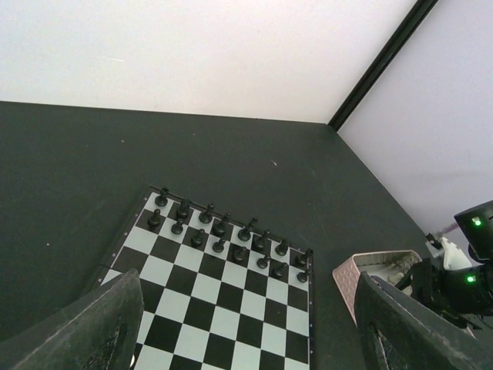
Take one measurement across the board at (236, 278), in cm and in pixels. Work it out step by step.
Physical span: about 28.6 cm
Endpoints: (96, 278), (312, 278)
Span in pixels = 312 - 96 = 216 px
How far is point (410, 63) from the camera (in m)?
0.747
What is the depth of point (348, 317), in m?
0.443
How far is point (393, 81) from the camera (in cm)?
78.5
